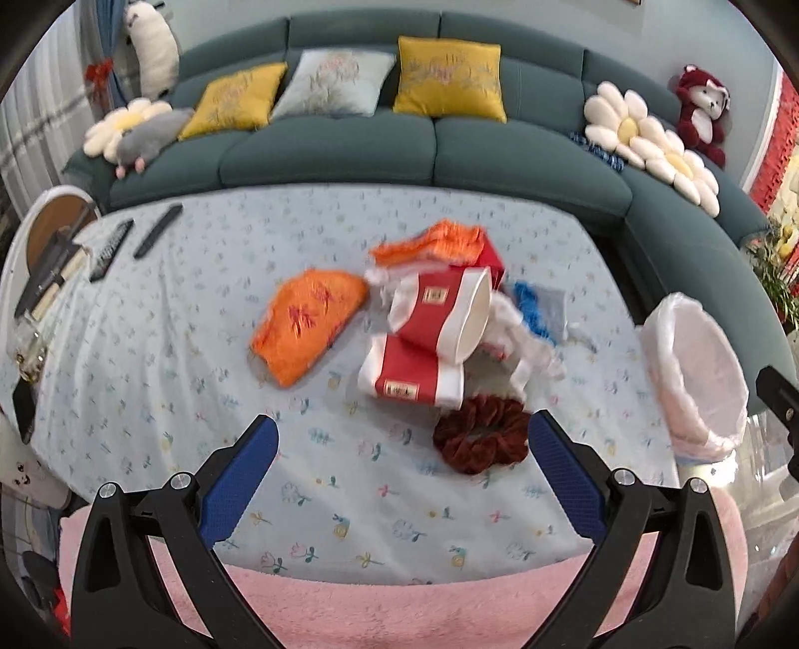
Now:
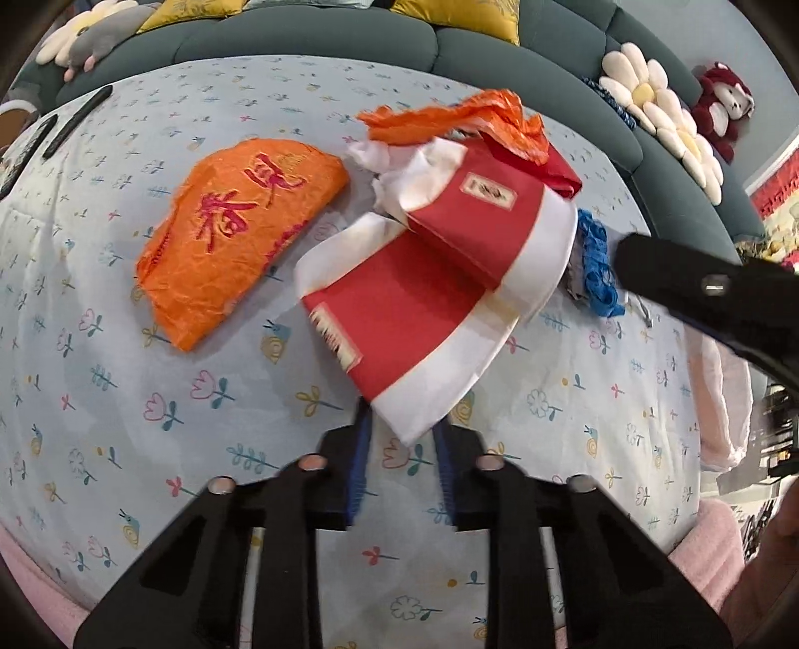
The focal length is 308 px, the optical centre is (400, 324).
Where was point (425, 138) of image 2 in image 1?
[406, 261]
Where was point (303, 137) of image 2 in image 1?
[339, 263]
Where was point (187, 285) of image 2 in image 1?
[288, 353]
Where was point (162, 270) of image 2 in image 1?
[271, 346]
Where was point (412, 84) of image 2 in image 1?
[409, 203]
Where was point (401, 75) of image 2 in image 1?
[400, 196]
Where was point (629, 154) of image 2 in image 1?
[617, 199]
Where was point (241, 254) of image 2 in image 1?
[315, 338]
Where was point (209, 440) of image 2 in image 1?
[298, 429]
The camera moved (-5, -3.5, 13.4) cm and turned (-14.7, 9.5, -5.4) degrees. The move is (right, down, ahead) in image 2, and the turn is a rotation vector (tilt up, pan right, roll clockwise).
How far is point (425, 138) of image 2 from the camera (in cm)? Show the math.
Match in image 1: (406, 261)
Lens distortion: too large to triangulate
Estimated depth ≈ 15.5 cm
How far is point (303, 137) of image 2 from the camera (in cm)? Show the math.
Match in image 1: (339, 263)
Lens distortion: too large to triangulate
Estimated depth ≈ 20.1 cm
